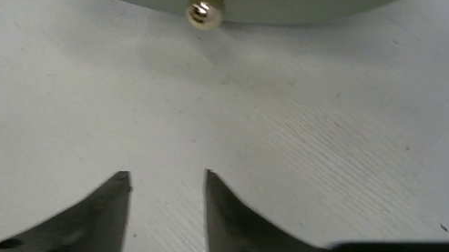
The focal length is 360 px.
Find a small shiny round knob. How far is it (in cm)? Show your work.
Location: (204, 12)
Edge pixels: (188, 5), (222, 17)
Span in the image = √((222 - 188)² + (17 - 5)²) = 36 px
Actual span ≈ 2.1 cm
Depth = focal length × actual span / span in the image = 360 × 2.1 / 36 = 21.0 cm
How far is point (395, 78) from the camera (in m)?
0.225
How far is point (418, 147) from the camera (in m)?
0.217
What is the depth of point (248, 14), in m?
0.215
